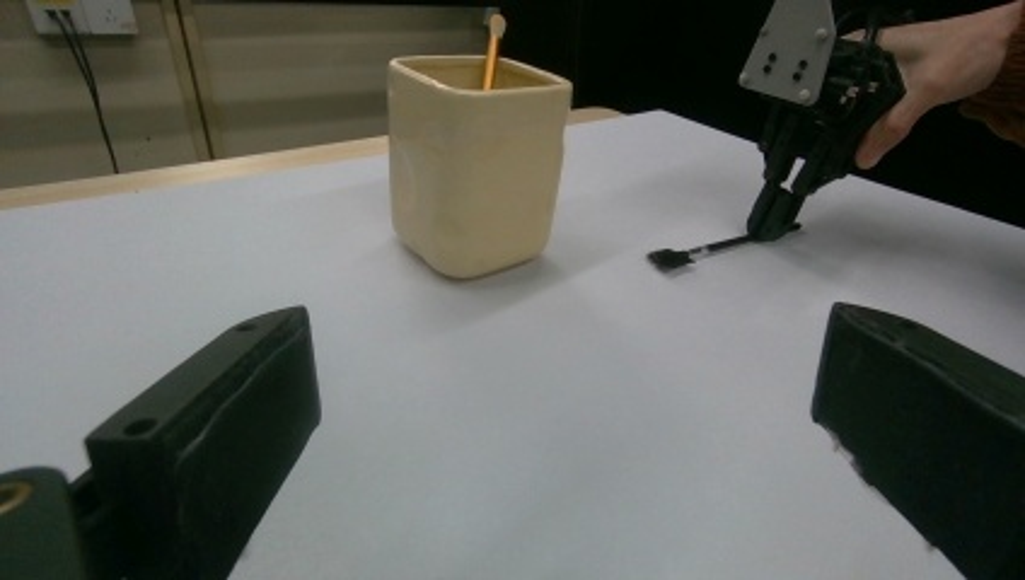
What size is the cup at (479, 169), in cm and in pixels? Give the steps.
Physical span ≈ 13.8 cm
Endpoints: (479, 56), (479, 276)
Apparent span = 276 − 56 = 220 px
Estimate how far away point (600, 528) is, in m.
0.188
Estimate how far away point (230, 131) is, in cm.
136.2
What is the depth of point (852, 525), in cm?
19.8
